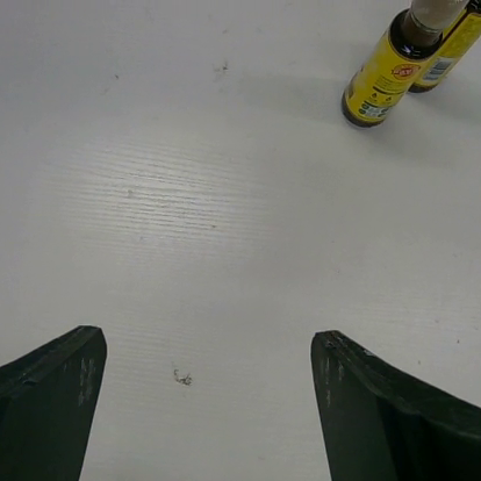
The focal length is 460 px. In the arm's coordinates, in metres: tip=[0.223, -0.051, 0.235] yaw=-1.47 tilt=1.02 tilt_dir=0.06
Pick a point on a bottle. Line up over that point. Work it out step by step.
Bottle: at (411, 40)
Spot straight below the gripper: (196, 343)
Gap right in the image ≈ 0.134 m
Gap up in the image ≈ 0.195 m
Image right, in the arm's axes = (cos(yaw), sin(yaw)) = (cos(-1.47), sin(-1.47)) = (0.101, -0.995)
Image up, in the arm's axes = (-sin(yaw), cos(yaw)) = (0.995, 0.101)
Move = gap right * image right + gap up * image up = 0.134 * (0.101, -0.995) + 0.195 * (0.995, 0.101) = (0.208, -0.114) m
Target = tip + move = (0.223, -0.051) + (0.208, -0.114) = (0.431, -0.165) m
Length of the move = sqrt(0.208^2 + (-0.114)^2) = 0.237 m
Lined up before the move (within 0.02 m)? 0.237 >= 0.02, so no
